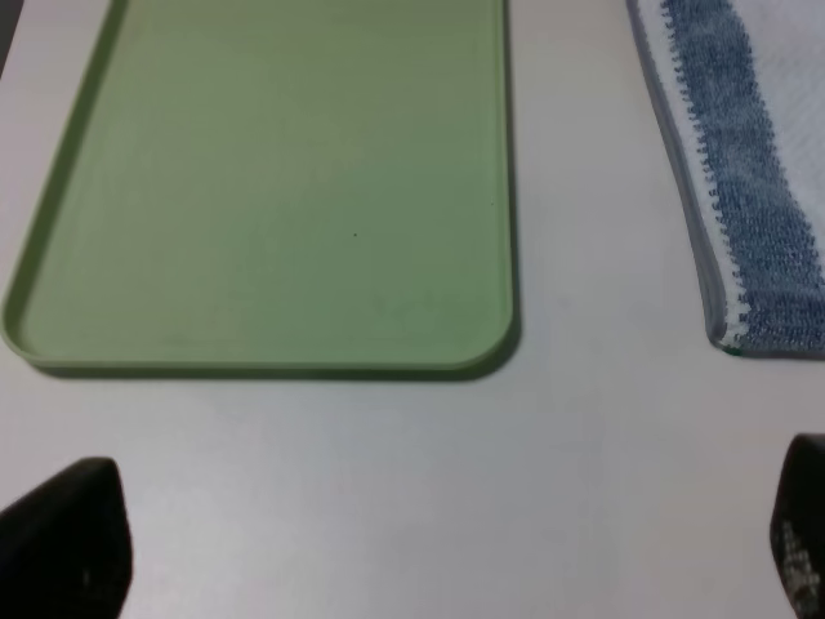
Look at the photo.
Input: How far across, left or right, is the green tray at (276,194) from the jaws?
Output: 8.2 centimeters left
Input: How big is the gap between the gripper tips and the towel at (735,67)?
Output: 43.9 centimeters
